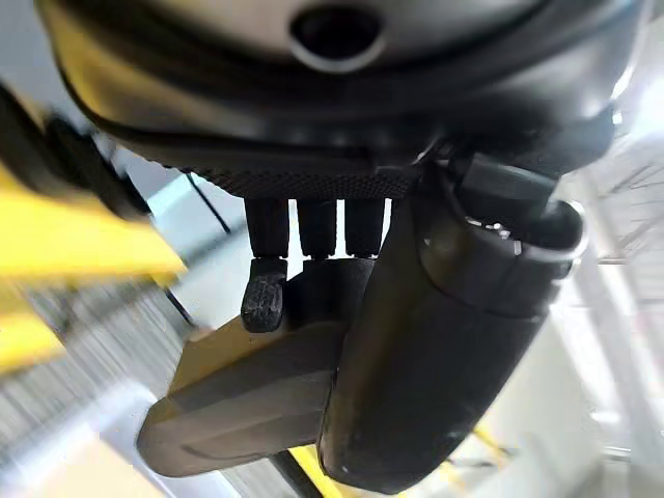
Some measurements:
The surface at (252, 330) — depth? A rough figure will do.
Somewhere near 13 centimetres.
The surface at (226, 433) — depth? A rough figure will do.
Somewhere near 18 centimetres.
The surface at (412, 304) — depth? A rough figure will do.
Somewhere near 6 centimetres.
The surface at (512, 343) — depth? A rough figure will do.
Somewhere near 7 centimetres.
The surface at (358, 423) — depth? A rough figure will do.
Somewhere near 9 centimetres.
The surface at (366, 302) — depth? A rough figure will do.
Somewhere near 8 centimetres.
